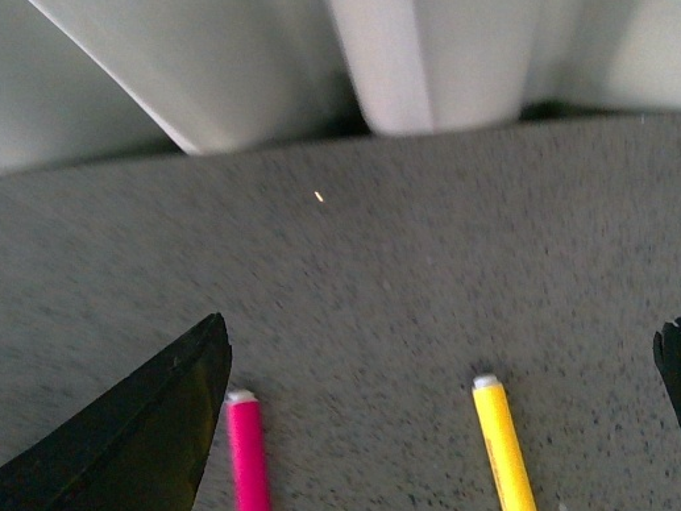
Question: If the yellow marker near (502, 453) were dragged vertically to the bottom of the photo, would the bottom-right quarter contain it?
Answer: yes

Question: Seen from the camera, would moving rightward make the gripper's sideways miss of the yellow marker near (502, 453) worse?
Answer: no

